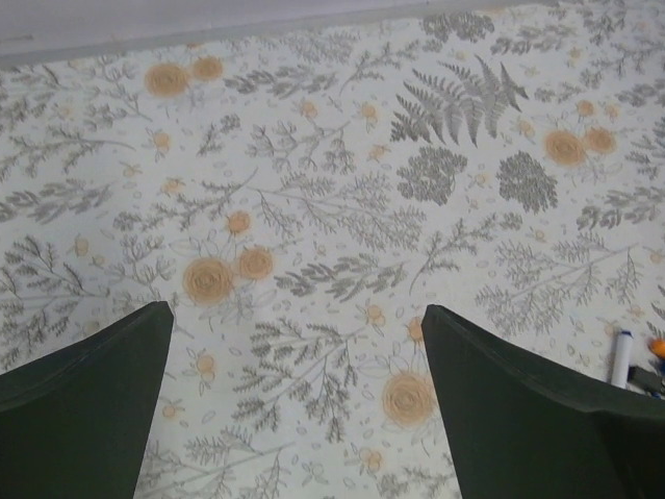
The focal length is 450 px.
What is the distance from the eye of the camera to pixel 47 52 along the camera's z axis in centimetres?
40.9

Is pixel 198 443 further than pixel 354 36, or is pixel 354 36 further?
pixel 354 36

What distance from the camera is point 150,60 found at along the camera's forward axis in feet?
1.377

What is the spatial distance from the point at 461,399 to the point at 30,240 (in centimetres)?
36.5

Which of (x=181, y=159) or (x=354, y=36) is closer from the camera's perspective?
(x=181, y=159)

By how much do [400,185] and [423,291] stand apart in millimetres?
98

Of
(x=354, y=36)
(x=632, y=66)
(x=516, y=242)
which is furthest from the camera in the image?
(x=632, y=66)

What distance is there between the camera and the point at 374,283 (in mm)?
373

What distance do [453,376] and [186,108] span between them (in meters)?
0.369

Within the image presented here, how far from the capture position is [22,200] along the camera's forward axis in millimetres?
357

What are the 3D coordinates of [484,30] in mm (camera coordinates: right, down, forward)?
(161, -233, 487)

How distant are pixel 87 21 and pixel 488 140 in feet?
1.299

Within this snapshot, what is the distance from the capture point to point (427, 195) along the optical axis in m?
0.409

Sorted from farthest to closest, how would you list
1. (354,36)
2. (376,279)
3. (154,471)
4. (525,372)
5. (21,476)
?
1. (354,36)
2. (376,279)
3. (154,471)
4. (525,372)
5. (21,476)

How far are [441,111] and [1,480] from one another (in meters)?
0.443

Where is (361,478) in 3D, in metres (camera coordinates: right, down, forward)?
(0.021, 0.166, 0.322)

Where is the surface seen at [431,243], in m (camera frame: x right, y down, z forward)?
(0.085, -0.005, 0.393)

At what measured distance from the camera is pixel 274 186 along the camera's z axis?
39.2 cm

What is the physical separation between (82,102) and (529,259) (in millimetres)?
425

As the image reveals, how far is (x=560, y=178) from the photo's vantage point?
43.3 centimetres

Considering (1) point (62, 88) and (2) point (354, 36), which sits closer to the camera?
(1) point (62, 88)

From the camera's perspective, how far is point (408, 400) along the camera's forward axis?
13.59 inches

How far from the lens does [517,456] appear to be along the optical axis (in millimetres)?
87
